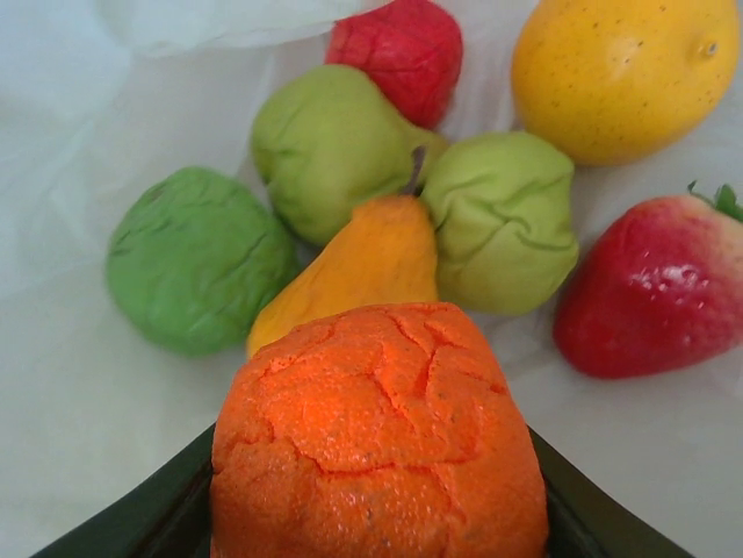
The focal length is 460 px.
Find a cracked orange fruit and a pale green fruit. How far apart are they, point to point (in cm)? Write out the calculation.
Cracked orange fruit: pixel (377, 436), depth ≈ 6.7 cm
Pale green fruit: pixel (502, 221), depth ≈ 15.4 cm
Offset across the image ≈ 6.0 cm
Depth offset = 15.4 − 6.7 = 8.7 cm
Total distance = √(offset across the image² + depth offset²) = √(6.0² + 8.7²) = 10.6 cm
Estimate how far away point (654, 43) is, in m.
0.152
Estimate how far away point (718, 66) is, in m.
0.161
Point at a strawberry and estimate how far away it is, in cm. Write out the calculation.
Pixel: (650, 285)
Edges: (620, 218), (667, 371)
Apparent size = √((667 − 620)² + (371 − 218)²) = 160 px
Actual size ≈ 5.8 cm
Depth = focal length × actual size / apparent size = 460 × 5.8 / 160 = 16.7 cm
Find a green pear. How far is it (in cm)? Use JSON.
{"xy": [331, 145], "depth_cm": 16.6}
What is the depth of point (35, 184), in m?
0.254
